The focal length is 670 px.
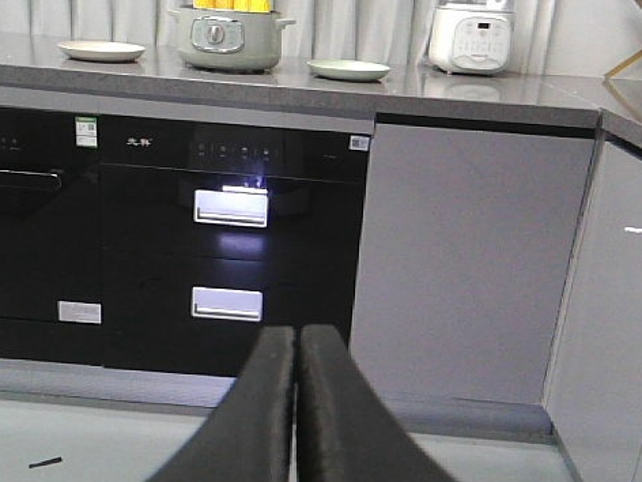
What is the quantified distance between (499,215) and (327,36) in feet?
2.677

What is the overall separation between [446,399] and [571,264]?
0.446 meters

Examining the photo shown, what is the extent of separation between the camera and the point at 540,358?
5.356ft

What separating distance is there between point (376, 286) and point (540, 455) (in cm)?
58.1

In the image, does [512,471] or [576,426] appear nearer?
[576,426]

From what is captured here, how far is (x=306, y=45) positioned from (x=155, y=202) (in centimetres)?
77.1

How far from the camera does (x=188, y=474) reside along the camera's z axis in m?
0.074

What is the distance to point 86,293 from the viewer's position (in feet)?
5.240

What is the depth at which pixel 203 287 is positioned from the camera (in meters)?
1.566

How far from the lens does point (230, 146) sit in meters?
1.427

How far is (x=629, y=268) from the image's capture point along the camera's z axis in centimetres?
125.4

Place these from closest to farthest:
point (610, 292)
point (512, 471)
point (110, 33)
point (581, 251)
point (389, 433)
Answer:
1. point (389, 433)
2. point (610, 292)
3. point (581, 251)
4. point (512, 471)
5. point (110, 33)

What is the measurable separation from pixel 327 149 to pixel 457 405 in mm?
725

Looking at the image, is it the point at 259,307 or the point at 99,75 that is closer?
the point at 99,75

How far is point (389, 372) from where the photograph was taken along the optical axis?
5.371 ft

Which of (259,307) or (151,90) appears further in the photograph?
(259,307)

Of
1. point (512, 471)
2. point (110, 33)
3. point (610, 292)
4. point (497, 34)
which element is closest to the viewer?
point (610, 292)

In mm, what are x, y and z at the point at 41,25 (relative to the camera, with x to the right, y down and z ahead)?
(-830, -642, 1970)

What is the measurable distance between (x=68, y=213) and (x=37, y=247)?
0.116 metres

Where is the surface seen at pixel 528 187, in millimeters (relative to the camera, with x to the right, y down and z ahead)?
(443, -116, 1464)

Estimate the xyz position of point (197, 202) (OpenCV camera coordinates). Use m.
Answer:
(-0.272, -0.085, 1.485)

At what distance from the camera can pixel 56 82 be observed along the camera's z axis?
1.396 meters

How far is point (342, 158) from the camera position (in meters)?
1.439
